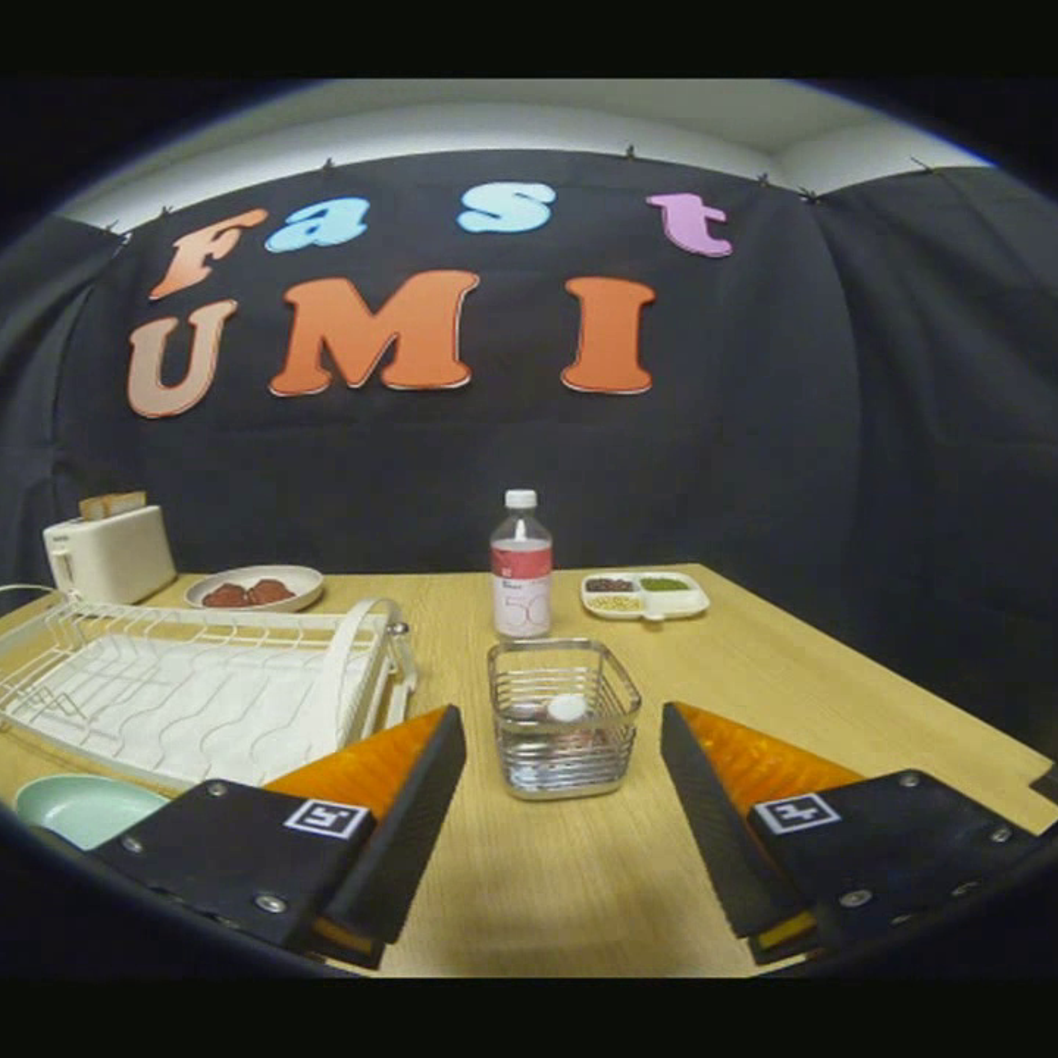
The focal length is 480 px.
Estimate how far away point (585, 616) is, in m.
0.56
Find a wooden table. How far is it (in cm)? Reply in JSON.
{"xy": [844, 706], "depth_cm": 32.7}
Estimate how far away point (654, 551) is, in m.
0.80
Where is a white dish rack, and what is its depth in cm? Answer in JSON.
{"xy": [175, 688], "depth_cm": 31.4}
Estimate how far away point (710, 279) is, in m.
0.70
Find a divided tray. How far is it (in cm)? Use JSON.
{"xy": [644, 592], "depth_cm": 60.0}
